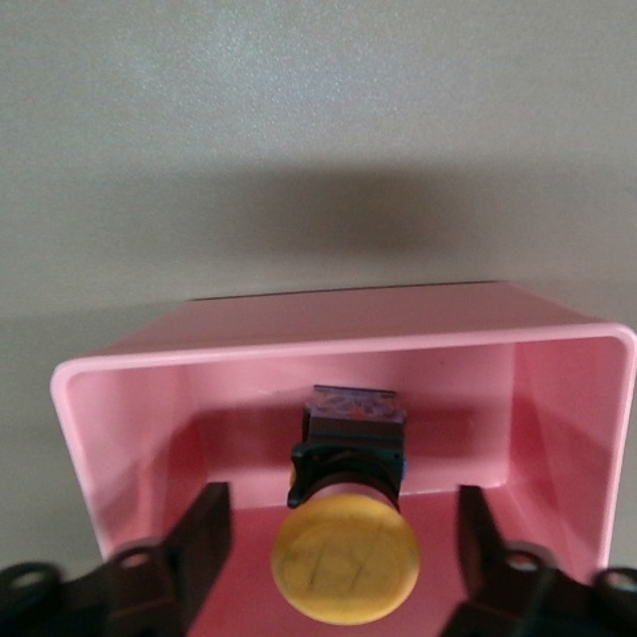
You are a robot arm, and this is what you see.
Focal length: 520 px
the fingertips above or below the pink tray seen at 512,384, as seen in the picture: below
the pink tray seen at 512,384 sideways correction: right 0.064 metres
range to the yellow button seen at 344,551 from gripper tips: 0.035 metres
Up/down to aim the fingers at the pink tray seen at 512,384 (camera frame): up
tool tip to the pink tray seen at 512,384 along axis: 0.047 metres
